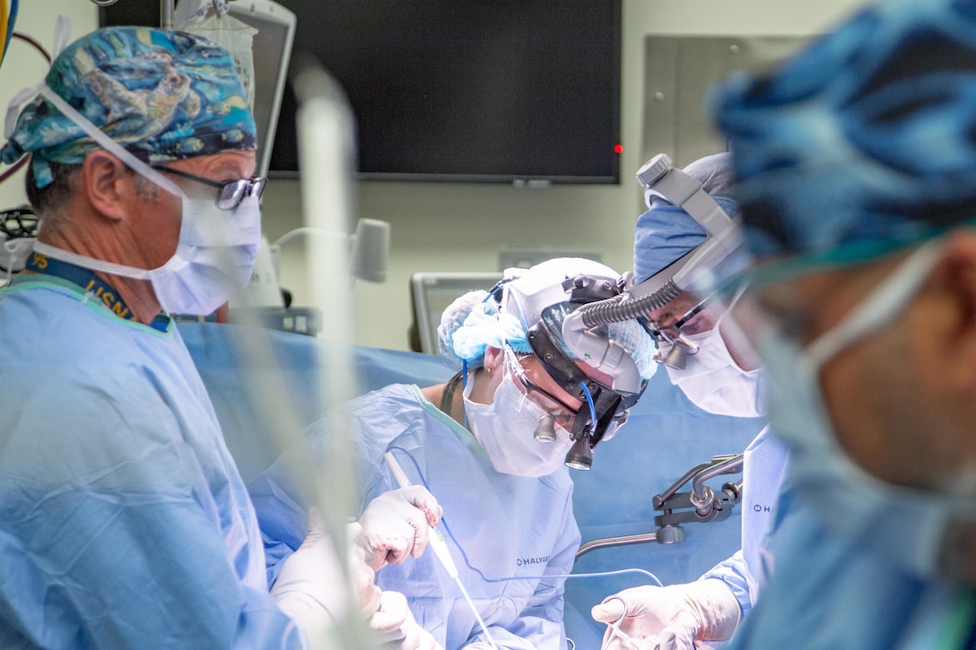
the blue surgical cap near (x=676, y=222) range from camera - 4.8 ft
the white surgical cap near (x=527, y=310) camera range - 5.6 ft
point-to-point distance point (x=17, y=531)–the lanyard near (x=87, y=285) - 0.9 ft
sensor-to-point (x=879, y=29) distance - 2.9 ft
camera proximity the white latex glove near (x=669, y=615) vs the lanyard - the lanyard
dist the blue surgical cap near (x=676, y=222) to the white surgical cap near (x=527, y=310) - 1.0 ft
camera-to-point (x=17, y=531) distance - 4.2 ft
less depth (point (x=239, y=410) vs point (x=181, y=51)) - point (x=181, y=51)
